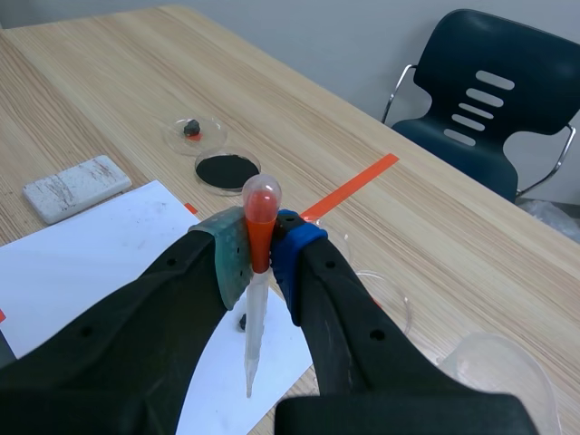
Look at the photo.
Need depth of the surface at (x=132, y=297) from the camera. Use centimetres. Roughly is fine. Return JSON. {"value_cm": 7}
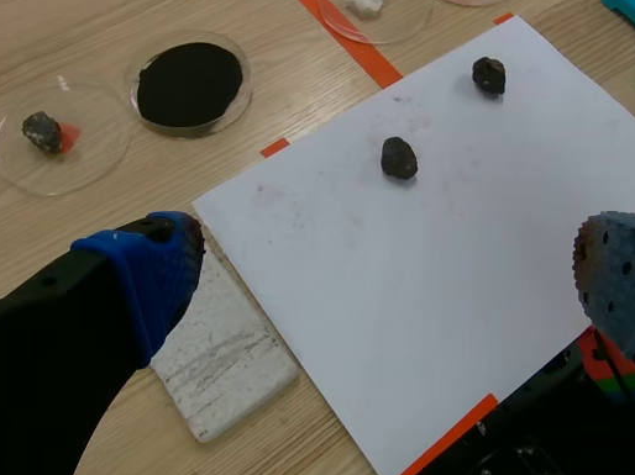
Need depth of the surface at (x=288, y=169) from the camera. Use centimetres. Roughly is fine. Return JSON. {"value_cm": 33}
